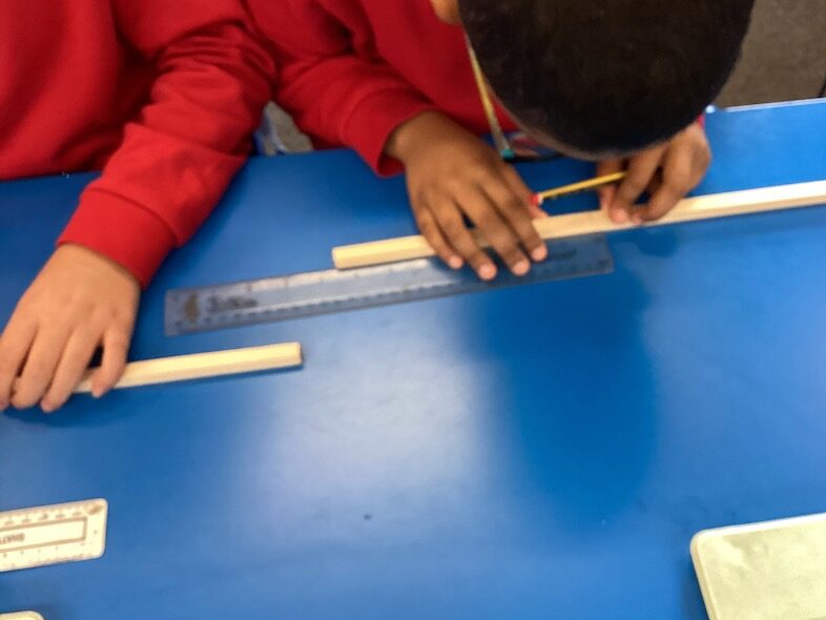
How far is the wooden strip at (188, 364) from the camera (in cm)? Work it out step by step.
Opposite edges: (82, 381), (302, 354)
Actual size ≈ 15.2 cm
Apparent size = √((302 - 82)² + (381 - 354)²) = 222 px
Focal length ≈ 770 px
Distance from the camera = focal length × actual size / apparent size = 770 × 15.2 / 222 = 52.7 cm
